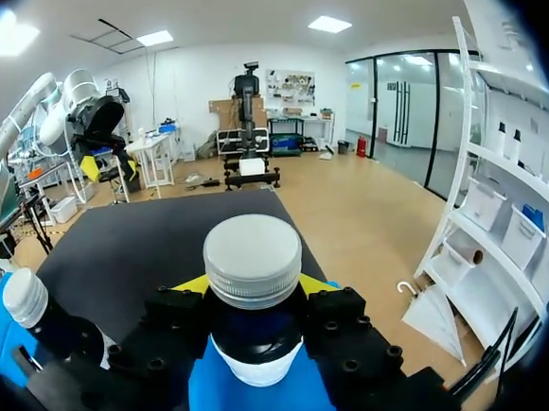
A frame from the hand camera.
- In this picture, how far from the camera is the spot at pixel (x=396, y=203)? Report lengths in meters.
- ~2.13 metres
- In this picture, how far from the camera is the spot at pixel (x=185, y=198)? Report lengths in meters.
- ~0.56 metres
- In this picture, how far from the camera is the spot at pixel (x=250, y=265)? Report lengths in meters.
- ~0.07 metres
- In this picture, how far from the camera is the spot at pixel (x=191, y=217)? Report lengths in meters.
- ~0.47 metres
